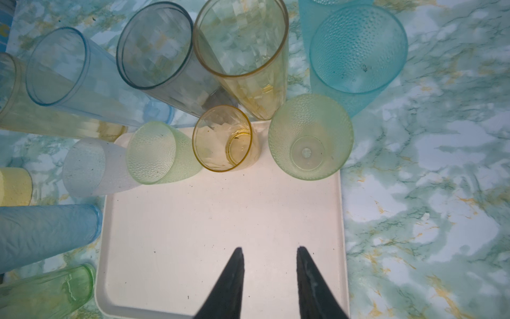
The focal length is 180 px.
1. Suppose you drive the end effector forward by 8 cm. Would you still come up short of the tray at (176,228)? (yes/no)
yes
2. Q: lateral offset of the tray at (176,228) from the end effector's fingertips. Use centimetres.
left 14.5 cm
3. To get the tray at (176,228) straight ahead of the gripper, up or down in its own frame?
down
